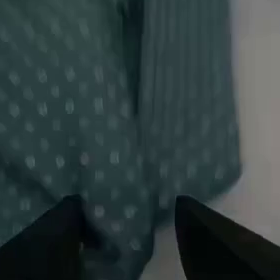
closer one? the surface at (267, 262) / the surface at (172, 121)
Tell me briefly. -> The surface at (267, 262).
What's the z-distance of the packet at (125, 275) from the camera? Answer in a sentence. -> It's 10.5 cm away.
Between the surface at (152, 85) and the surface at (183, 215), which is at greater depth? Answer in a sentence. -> The surface at (152, 85) is the farther one.
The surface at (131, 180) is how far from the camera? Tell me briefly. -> Somewhere near 10.7 cm.
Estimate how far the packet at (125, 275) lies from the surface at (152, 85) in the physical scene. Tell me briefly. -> Best guess: 7.0 cm.
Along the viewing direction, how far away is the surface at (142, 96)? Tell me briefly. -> 12.5 cm.
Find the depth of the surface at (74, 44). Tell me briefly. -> Roughly 12.6 cm.
